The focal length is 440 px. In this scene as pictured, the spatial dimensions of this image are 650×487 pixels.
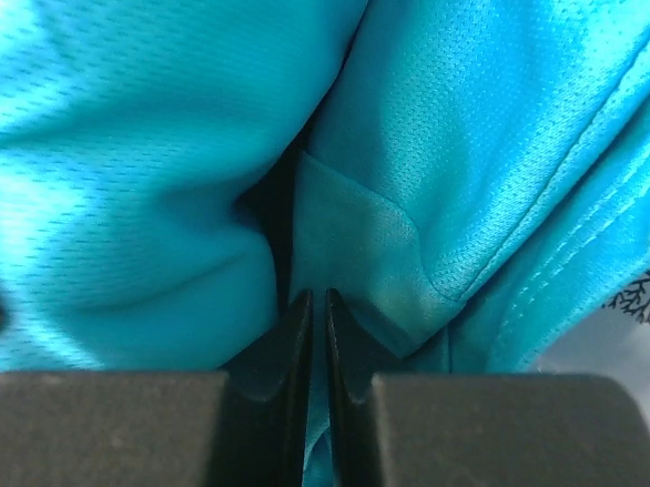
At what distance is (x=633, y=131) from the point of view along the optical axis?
0.081 metres

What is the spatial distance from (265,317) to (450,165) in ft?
0.218

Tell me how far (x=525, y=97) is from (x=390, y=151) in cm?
3.3

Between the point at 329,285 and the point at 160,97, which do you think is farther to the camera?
the point at 329,285

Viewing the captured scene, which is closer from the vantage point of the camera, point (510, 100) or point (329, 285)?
point (510, 100)

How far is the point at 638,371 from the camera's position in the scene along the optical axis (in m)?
0.072

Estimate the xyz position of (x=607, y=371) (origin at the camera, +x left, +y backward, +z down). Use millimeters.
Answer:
(-50, -76, 22)

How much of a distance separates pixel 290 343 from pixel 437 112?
0.060m

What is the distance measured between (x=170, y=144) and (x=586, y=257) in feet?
0.260

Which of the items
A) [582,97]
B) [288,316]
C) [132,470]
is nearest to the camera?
[132,470]

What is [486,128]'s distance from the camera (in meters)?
0.097

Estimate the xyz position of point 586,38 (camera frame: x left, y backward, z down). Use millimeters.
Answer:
(-48, -79, -38)

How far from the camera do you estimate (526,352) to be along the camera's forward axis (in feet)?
0.303

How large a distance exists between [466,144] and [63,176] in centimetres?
7.6

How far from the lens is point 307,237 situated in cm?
14.0

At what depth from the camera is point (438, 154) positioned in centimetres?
10.1

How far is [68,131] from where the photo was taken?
2.25 inches

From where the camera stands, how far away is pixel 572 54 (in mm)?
82

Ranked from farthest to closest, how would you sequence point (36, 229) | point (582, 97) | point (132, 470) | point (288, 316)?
point (288, 316) → point (582, 97) → point (36, 229) → point (132, 470)

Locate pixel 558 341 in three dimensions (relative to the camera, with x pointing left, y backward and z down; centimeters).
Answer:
(-4.7, -8.7, 2.0)

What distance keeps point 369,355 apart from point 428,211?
1.64 inches

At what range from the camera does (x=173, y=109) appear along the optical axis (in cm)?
6.6

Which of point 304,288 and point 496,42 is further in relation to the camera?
point 304,288
